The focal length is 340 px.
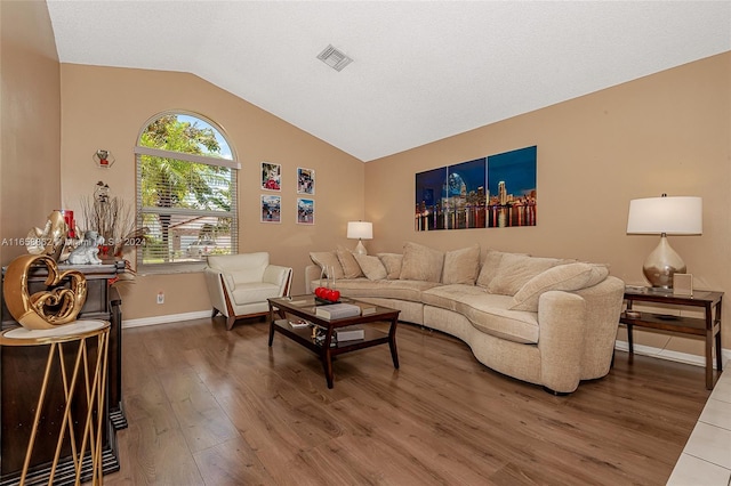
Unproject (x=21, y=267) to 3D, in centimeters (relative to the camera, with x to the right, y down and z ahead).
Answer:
(-128, 9, 128)

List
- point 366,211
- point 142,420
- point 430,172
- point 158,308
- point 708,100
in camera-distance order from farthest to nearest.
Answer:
point 366,211 → point 430,172 → point 158,308 → point 708,100 → point 142,420

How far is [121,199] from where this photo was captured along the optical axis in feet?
12.8

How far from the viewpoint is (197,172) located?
14.6 feet

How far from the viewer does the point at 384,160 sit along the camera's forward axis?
5668mm

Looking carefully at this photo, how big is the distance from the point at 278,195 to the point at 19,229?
3.31m

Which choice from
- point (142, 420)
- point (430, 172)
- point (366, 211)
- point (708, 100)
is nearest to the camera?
point (142, 420)

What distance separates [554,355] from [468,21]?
263cm

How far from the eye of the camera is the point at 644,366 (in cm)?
273

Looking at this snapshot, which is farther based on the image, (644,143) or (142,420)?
(644,143)

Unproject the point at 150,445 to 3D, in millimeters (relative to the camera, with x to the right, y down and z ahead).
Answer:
(-1053, 991, 1682)

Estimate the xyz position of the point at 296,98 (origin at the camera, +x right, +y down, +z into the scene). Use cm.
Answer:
(-91, -189, 450)

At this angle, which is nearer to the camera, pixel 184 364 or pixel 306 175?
pixel 184 364

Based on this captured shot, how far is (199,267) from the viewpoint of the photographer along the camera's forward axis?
4441mm

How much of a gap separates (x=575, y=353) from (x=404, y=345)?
148 centimetres

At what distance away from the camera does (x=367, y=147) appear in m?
5.51

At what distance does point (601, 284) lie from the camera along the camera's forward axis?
2.43 meters

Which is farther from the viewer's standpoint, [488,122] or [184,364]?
[488,122]

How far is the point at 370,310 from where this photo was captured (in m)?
2.75

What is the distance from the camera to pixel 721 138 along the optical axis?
2639 millimetres

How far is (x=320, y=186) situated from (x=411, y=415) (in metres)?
4.13

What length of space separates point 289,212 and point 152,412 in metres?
3.48

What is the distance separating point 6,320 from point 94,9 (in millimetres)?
2890
